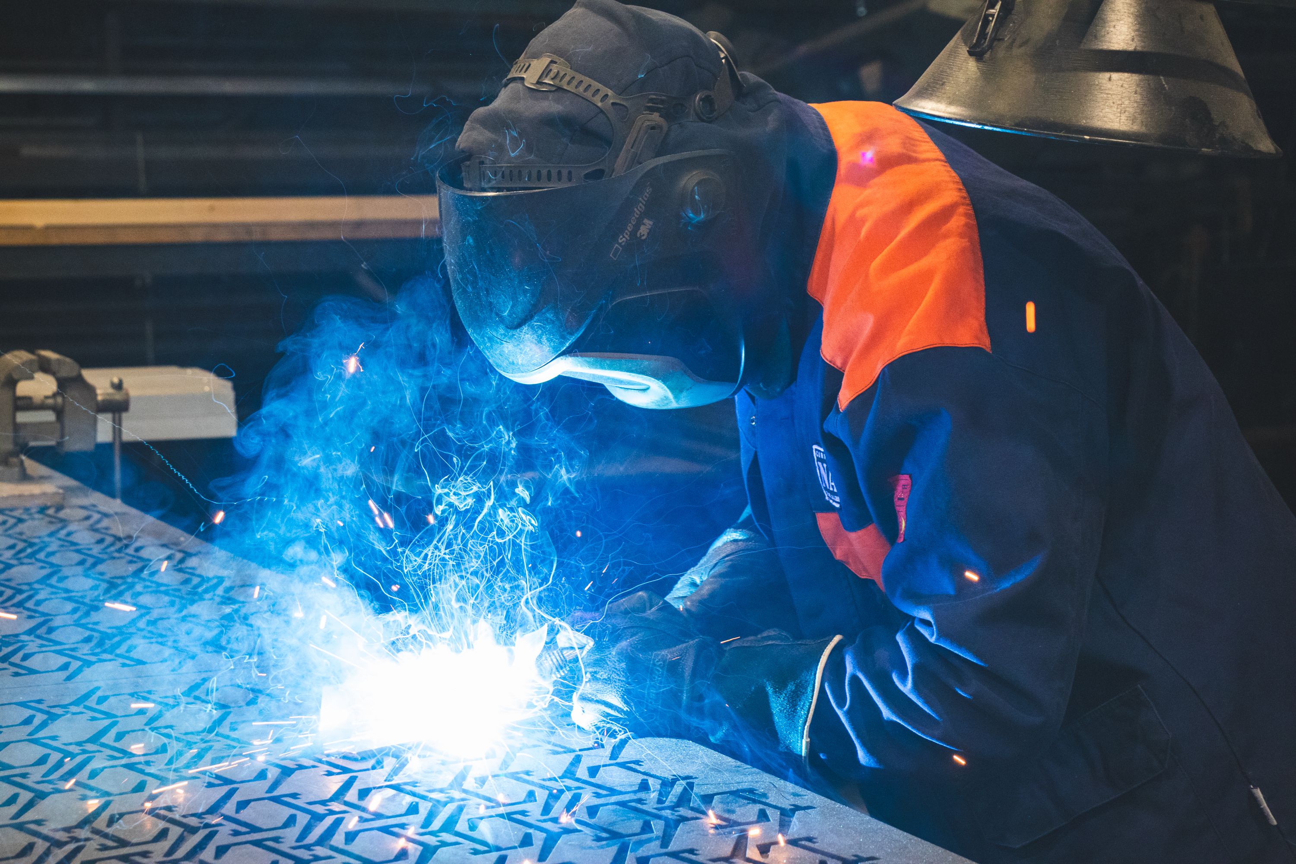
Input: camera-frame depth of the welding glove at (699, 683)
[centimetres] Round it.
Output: Approximately 139 centimetres.
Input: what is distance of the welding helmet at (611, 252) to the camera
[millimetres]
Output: It's about 1381 millimetres away.
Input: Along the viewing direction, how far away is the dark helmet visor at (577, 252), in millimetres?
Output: Estimated at 1375 millimetres.
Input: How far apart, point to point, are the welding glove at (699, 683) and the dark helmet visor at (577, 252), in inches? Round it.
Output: I get 15 inches.
